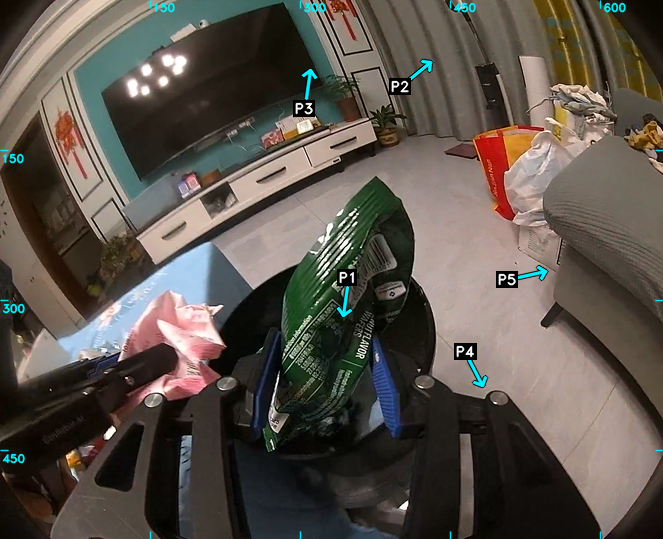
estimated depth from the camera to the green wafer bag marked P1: 0.10 metres
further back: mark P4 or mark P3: Mark P3
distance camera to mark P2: 1.45 metres
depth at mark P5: 0.61 metres
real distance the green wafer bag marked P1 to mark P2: 2.31 metres
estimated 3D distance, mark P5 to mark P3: 2.11 metres
